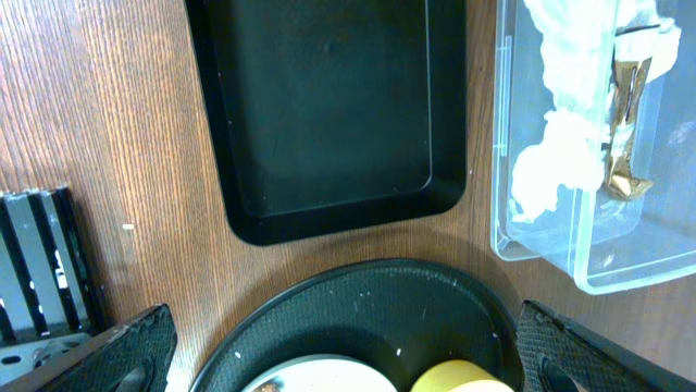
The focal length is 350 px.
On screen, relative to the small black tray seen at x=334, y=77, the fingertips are lower.
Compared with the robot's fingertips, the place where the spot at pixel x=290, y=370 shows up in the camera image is lower.
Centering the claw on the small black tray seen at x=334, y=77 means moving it 1 centimeter to the left and 3 centimeters up.
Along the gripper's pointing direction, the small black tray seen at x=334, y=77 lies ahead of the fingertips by 22 centimeters.
